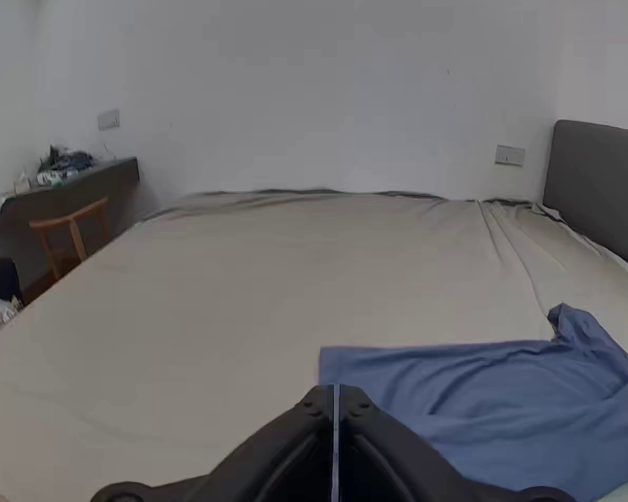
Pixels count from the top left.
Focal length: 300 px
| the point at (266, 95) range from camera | 130.7 cm |
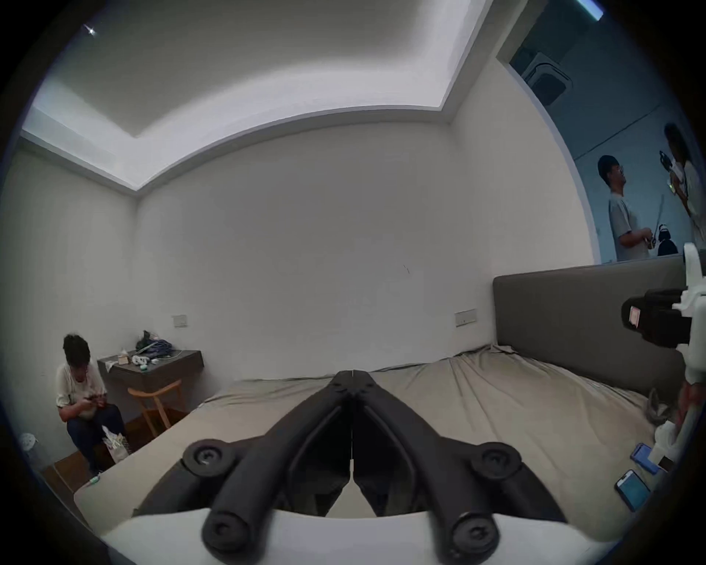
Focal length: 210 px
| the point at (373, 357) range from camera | 132.5 cm |
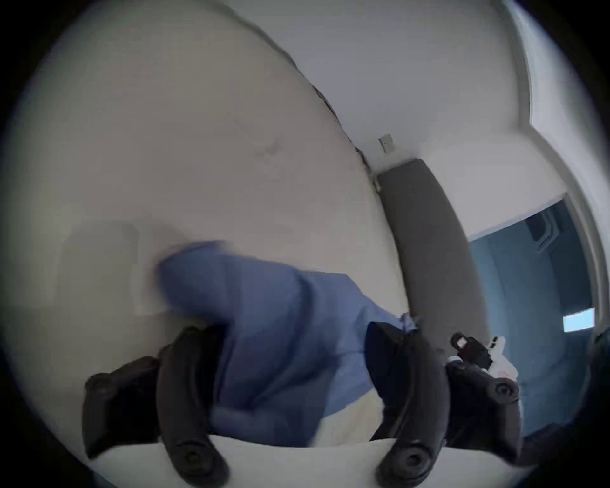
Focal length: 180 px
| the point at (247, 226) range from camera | 13.8 cm |
